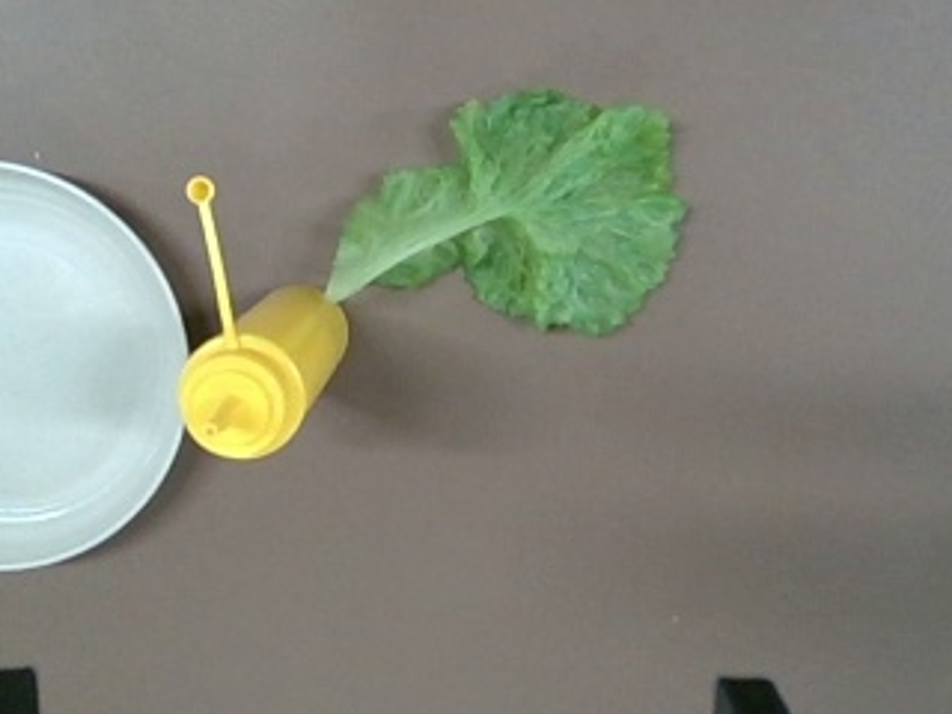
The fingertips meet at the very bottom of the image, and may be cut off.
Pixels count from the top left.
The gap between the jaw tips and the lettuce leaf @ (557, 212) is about 0.387m.
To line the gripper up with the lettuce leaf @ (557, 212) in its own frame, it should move 0.059m right and 0.050m up.
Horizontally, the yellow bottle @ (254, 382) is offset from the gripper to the left.
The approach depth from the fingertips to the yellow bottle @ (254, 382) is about 0.252m.
